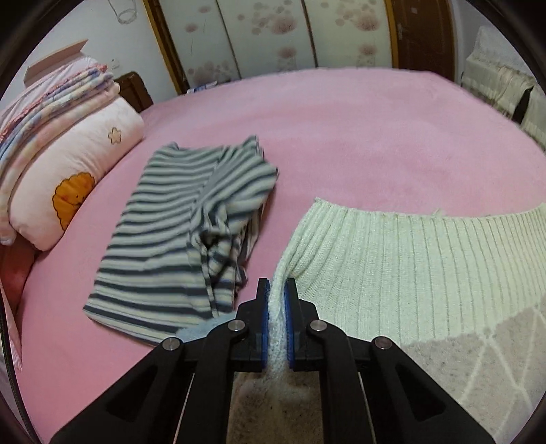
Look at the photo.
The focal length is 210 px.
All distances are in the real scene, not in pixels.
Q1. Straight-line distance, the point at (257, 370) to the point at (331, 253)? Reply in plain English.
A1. Just about 97 mm.

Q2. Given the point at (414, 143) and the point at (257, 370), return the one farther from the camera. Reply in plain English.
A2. The point at (414, 143) is further away.

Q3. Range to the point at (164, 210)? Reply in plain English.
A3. Maybe 241 mm.

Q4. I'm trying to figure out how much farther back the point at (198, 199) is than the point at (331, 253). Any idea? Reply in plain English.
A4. Close to 76 mm.

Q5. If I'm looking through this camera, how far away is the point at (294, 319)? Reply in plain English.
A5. Its depth is about 82 mm.

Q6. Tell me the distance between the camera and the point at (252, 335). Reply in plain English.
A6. About 72 mm.

